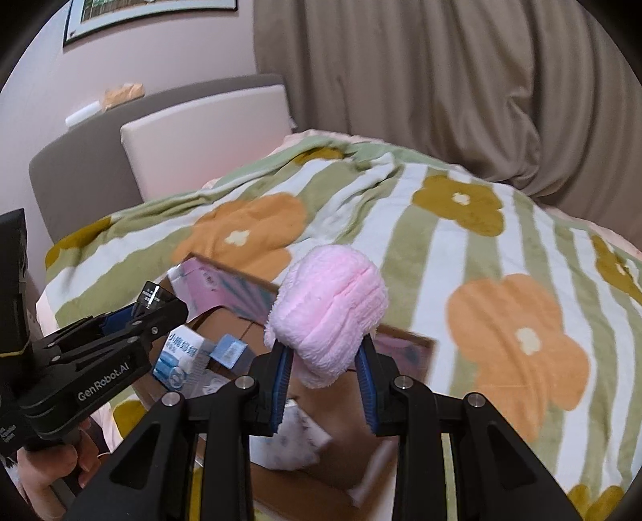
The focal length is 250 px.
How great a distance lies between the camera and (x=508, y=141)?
0.510 metres

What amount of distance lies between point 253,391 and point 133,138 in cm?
75.6

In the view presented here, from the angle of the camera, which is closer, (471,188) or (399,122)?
(471,188)

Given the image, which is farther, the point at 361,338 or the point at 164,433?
the point at 361,338

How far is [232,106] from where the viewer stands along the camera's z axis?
656 mm

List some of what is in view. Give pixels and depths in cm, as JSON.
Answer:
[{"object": "pink fluffy cloth", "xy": [327, 311], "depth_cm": 10.5}, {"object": "white wrapped packet", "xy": [295, 441], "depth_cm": 16.4}, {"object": "flowered striped blanket", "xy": [502, 256], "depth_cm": 37.8}, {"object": "blue-and-white carton", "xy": [181, 355], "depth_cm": 25.9}]

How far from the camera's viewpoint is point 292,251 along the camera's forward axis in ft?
1.502

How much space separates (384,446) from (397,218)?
410mm

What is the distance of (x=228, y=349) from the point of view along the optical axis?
0.880 ft

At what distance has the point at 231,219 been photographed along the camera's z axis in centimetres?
47.4

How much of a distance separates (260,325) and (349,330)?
244 millimetres

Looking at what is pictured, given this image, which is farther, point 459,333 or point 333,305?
point 459,333

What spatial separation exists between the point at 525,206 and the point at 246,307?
2.419 ft

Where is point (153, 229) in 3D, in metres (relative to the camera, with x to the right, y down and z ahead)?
(-0.330, -0.089, 0.398)

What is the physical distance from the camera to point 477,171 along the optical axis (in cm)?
66.8

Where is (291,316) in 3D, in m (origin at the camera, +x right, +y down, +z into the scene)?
(-0.012, 0.018, 0.103)

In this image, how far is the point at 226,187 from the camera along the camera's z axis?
0.516m

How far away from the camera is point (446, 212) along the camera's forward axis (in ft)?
1.647
